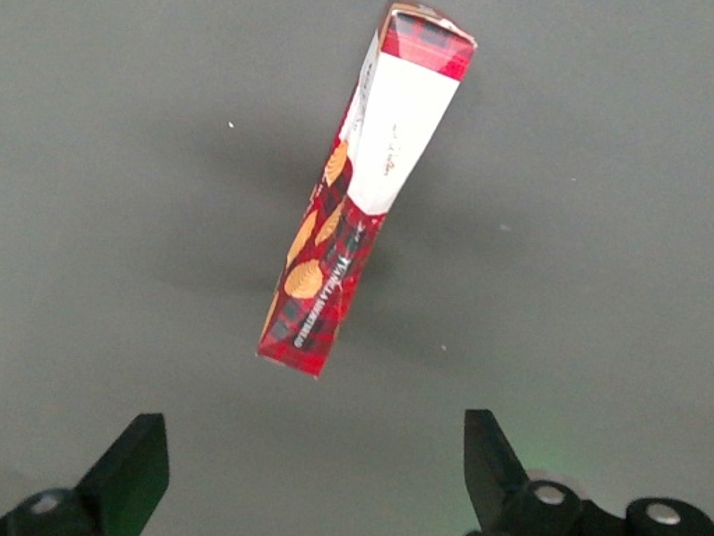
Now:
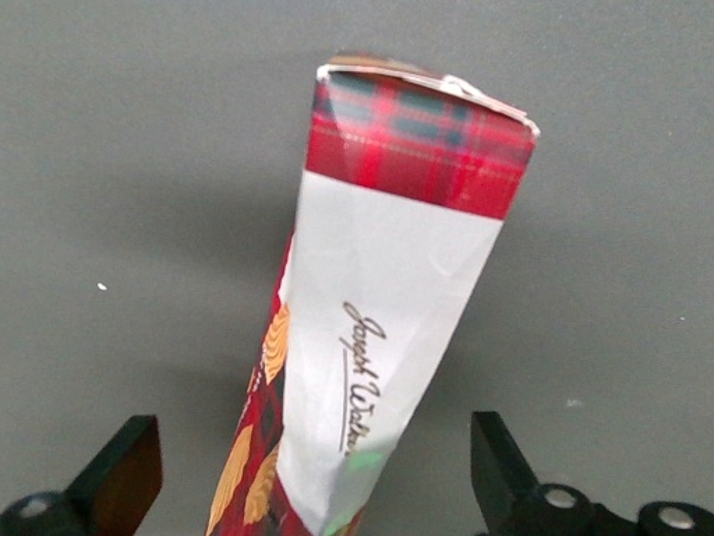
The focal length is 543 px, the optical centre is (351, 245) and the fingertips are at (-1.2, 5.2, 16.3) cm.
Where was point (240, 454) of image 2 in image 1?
[308, 225]
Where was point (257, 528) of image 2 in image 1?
[326, 241]
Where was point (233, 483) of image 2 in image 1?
[305, 237]
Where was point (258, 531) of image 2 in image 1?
[327, 241]
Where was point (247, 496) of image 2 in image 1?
[316, 236]
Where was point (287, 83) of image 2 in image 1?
[359, 10]
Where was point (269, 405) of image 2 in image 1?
[330, 195]
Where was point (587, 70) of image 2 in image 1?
[532, 21]
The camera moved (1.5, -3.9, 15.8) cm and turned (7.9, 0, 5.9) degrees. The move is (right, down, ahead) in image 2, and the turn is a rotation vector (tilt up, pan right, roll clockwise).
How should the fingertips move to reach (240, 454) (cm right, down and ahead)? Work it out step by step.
Match in image 1: (308, 225)
Lens distortion: small
Corrected for the turn = (308, 225) rotated by (-7.9, 0, -5.9) degrees = (310, 304)
Disparity in y = 304 - 454 = -150 px
Pixels from centre = 304 - 245 = 59 px
Depth = (focal length * move down - pixels from centre * move ahead) / disparity = (543 * (-3.9) - 59 * 15.8) / (-150) = (-2117.7 - 932.2) / (-150) = -3049.9 / (-150) = 20.3 cm
Right of the camera = (x - centre x) * depth / focal length = (240 - 351) * 20.3 / 543 = -4.1 cm
Down from the camera = (y - centre y) * depth / focal length = (454 - 245) * 20.3 / 543 = 7.8 cm
From the fingertips = (right, down, depth) - fingertips = (-4.1, 7.8, 20.3) - (-1.2, 5.2, 16.3) = (-2.9, 2.6, 4.0) cm
Between the fingers? no
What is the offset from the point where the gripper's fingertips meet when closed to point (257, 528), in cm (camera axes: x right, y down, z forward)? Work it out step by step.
Match in image 1: (326, 241)
Lens distortion: small
Corrected for the turn = (326, 241) rotated by (-7.9, 0, -5.9) degrees = (329, 319)
Disparity in y = 319 - 528 = -209 px
Pixels from centre = 319 - 245 = 74 px
Depth = (focal length * move down - pixels from centre * move ahead) / disparity = (543 * (-3.9) - 74 * 15.8) / (-209) = (-2117.7 - 1169.2) / (-209) = -3286.9 / (-209) = 15.7 cm
Right of the camera = (x - centre x) * depth / focal length = (257 - 351) * 15.7 / 543 = -2.7 cm
Down from the camera = (y - centre y) * depth / focal length = (528 - 245) * 15.7 / 543 = 8.2 cm
From the fingertips = (right, down, depth) - fingertips = (-2.7, 8.2, 15.7) - (-1.2, 5.2, 16.3) = (-1.5, 3.0, -0.6) cm
Between the fingers? no
